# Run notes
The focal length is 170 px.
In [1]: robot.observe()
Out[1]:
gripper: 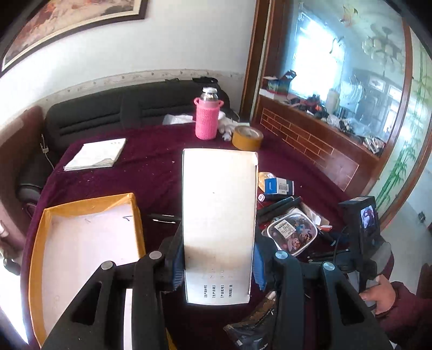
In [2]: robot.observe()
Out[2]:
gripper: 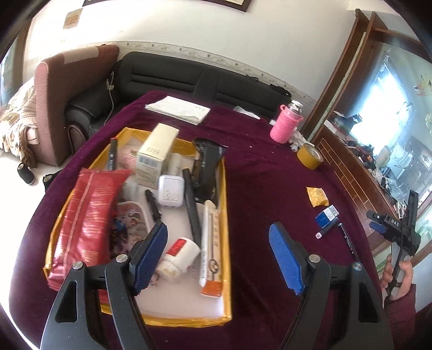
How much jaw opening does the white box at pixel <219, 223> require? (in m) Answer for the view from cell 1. 0.042 metres
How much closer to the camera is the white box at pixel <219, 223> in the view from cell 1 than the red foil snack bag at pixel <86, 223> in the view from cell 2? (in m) 0.039 metres
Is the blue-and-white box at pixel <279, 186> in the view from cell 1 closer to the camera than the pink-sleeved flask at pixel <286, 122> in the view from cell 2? yes
